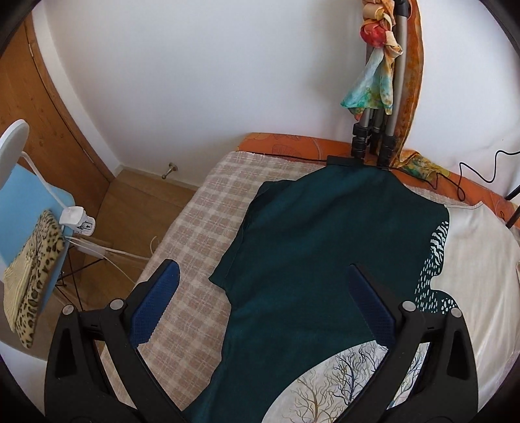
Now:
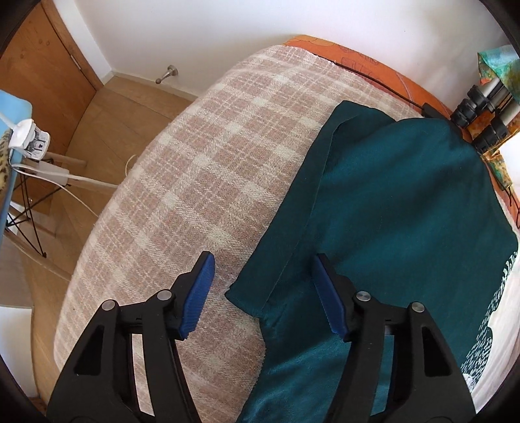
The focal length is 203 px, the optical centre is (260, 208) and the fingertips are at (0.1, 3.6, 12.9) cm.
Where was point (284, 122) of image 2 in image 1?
[235, 203]
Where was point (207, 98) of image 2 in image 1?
[197, 197]
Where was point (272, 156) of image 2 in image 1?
[230, 222]
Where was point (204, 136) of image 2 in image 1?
[198, 217]
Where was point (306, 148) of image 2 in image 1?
[244, 213]
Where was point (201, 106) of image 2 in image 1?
[194, 202]
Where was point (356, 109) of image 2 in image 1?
[268, 185]
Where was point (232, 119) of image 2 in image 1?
[210, 207]
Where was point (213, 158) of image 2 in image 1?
[203, 228]
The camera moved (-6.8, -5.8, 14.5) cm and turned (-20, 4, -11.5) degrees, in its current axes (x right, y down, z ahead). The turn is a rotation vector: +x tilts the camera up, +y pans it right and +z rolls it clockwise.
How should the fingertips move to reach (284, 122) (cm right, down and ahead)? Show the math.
Match in image 1: (235, 203)
Lens distortion: small
With the camera's turn undone = (235, 203) rotated by (20, -4, 11.5) degrees = (227, 121)
Shift in x = 227 - 284 = -57 px
Pixels from centre = 227 - 260 = -33 px
Depth = (focal length * move right - pixels from centre * move ahead) / shift = (203 * (-6.8) - (-33) * 14.5) / (-57) = (-1380.4 - (-478.5)) / (-57) = -901.9 / (-57) = 15.8 cm
Right of the camera ≈ 2.0 cm
Down from the camera ≈ -7.2 cm
From the fingertips = (right, down, depth) - fingertips = (2.0, -7.2, 15.8) - (0.1, 3.6, 12.9) = (1.9, -10.8, 2.9) cm
Between the fingers? no
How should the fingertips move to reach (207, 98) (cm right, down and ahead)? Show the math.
Match in image 1: (197, 197)
Lens distortion: too large to triangulate
Depth by eye ≈ 16.6 cm
Right of the camera ≈ -5.0 cm
Down from the camera ≈ -10.4 cm
From the fingertips = (right, down, depth) - fingertips = (-5.0, -10.4, 16.6) - (0.1, 3.6, 12.9) = (-5.1, -14.0, 3.7) cm
Between the fingers? no
